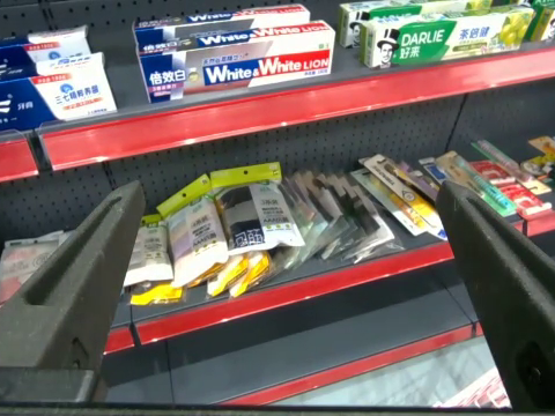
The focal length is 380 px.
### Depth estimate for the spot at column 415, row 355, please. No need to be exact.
approximately 107 centimetres

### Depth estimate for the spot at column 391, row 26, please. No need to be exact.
approximately 45 centimetres

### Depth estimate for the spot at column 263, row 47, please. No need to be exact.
approximately 42 centimetres

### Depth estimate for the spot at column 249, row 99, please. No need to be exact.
approximately 43 centimetres

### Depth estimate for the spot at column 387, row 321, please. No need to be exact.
approximately 106 centimetres

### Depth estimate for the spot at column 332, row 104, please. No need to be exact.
approximately 46 centimetres

